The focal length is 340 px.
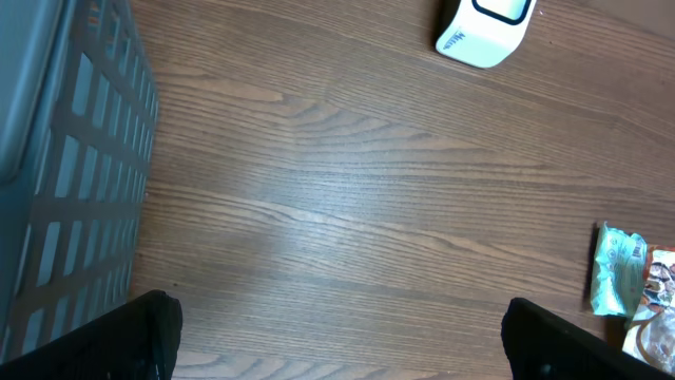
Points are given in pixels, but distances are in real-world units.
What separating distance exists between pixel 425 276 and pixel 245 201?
0.746ft

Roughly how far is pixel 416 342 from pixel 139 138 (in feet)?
1.17

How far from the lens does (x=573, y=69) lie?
19.38 inches

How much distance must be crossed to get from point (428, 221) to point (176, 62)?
1.091 feet

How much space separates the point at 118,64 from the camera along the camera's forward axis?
0.619 ft

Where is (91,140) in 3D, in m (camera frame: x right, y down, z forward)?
(-0.119, -0.024, 0.163)

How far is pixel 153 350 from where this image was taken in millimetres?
87

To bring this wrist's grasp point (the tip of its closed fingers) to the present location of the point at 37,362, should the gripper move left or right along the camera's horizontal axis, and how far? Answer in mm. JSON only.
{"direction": "left", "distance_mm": 50}

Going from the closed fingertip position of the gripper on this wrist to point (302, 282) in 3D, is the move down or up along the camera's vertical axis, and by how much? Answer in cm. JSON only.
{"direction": "down", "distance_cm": 6.6}

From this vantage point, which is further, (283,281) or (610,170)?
(610,170)

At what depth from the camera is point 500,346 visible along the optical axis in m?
0.43

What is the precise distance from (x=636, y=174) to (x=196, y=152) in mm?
615

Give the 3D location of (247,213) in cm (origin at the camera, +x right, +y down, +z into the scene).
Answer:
(-9.8, 2.4, 36.4)

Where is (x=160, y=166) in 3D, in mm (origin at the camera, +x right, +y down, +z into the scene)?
(-181, -25, 345)

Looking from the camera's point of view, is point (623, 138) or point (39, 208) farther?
point (623, 138)

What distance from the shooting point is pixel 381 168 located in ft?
1.33

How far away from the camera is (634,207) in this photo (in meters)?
0.50

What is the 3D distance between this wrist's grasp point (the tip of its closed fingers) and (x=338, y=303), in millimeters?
301

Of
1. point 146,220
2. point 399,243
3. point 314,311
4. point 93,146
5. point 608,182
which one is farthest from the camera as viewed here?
point 608,182

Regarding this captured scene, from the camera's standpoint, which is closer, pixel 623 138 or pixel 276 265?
pixel 276 265

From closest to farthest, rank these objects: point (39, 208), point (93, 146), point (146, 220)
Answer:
point (39, 208), point (93, 146), point (146, 220)

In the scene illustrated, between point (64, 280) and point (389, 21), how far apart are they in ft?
1.35

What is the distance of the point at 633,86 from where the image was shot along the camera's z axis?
0.52 meters

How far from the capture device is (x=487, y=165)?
0.44 m

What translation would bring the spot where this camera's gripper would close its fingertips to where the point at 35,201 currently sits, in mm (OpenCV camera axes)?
(-104, -30, 22)

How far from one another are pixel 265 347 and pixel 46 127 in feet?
1.00

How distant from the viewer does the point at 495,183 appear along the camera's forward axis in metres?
0.45
